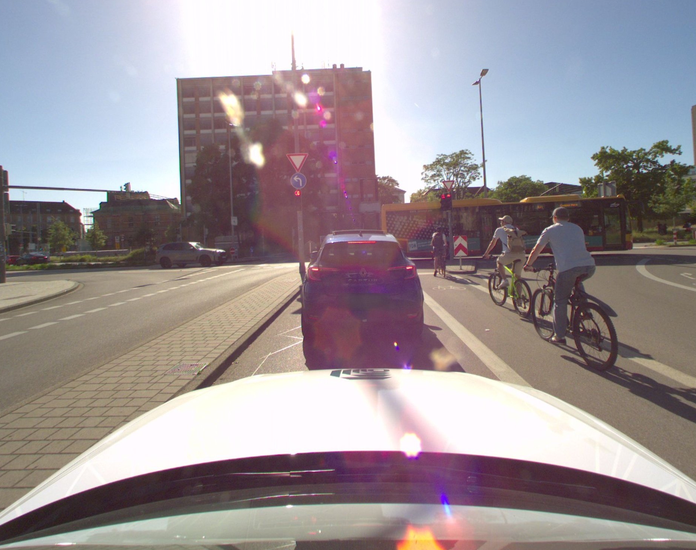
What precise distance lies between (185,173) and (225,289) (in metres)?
77.7

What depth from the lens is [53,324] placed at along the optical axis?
24.1 ft

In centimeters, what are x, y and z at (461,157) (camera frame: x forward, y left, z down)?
(6318, -2057, -2111)

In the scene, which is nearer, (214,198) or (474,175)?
(214,198)

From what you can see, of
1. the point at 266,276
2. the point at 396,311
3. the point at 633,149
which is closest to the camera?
the point at 396,311

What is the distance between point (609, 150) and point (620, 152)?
44.5 inches

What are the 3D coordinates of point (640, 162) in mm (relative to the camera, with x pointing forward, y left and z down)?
(44406, -37592, -14194)

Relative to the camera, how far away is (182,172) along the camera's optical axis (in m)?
77.9

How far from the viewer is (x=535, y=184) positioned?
40.4m

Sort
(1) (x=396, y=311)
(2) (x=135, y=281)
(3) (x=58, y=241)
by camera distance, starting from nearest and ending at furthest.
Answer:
(1) (x=396, y=311) < (2) (x=135, y=281) < (3) (x=58, y=241)

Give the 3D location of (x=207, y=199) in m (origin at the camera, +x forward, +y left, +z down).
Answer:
(49.86, 19.61, -10.38)

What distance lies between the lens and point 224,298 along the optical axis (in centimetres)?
943

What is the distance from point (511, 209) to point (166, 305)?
1591cm

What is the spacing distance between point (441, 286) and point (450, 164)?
59.3m

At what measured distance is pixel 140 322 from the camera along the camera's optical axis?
7092 mm

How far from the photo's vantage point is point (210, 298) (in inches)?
365

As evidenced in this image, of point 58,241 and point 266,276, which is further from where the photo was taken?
point 58,241

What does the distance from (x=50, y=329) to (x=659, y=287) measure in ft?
44.9

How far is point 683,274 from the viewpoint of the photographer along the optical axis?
36.2 feet

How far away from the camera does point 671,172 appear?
4022cm

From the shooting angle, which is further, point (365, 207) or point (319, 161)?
point (365, 207)

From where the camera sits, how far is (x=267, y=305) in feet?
24.4

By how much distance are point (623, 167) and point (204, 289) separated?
177 ft
